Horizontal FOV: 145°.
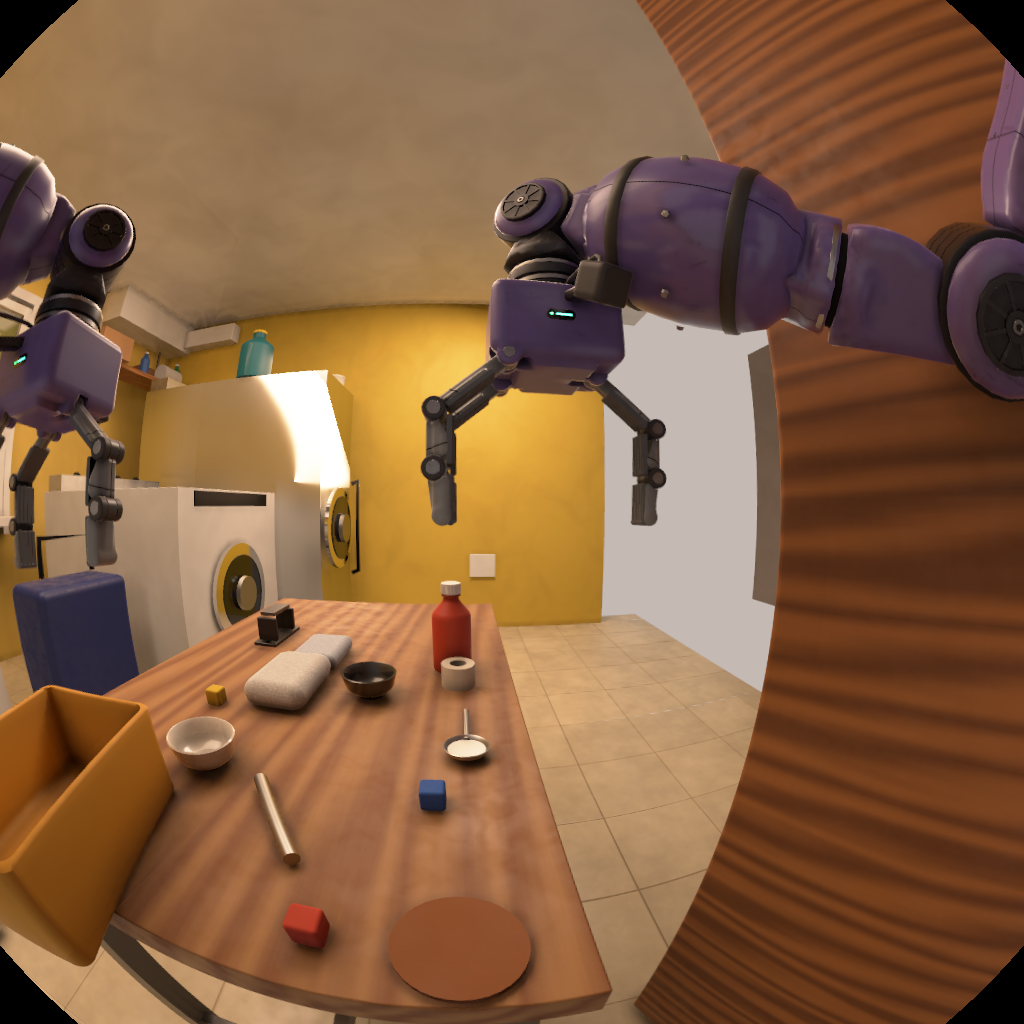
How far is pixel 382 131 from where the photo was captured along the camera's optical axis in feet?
3.939

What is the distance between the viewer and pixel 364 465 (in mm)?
3045

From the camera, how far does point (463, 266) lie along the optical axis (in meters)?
2.523

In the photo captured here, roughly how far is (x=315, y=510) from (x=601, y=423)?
229.9cm

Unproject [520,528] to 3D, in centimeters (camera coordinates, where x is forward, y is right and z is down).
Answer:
(319.3, 6.7, 13.0)

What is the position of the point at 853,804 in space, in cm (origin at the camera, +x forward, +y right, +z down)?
(19.7, 30.3, 25.9)

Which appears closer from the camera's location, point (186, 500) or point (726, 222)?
point (726, 222)

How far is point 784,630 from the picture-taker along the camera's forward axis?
0.993ft

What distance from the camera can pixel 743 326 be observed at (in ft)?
0.676

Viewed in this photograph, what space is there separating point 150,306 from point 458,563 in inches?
138.29

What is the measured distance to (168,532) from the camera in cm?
126.0

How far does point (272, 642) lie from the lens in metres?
0.618

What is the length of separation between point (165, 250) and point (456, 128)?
6.944 feet

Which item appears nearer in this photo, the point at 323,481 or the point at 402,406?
the point at 323,481

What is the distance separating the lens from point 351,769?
0.316 meters

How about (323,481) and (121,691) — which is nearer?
(121,691)

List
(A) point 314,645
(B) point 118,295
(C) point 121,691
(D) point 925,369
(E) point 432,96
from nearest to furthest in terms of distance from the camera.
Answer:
(D) point 925,369, (C) point 121,691, (A) point 314,645, (E) point 432,96, (B) point 118,295

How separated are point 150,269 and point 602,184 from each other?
3.463 m

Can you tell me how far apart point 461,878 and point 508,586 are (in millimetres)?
3012

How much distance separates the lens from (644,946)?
0.488m

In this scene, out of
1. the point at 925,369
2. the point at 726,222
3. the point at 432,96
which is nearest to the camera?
the point at 726,222

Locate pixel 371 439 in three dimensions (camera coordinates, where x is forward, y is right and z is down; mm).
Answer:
(3048, -1116, -576)

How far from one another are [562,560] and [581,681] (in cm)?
125.6
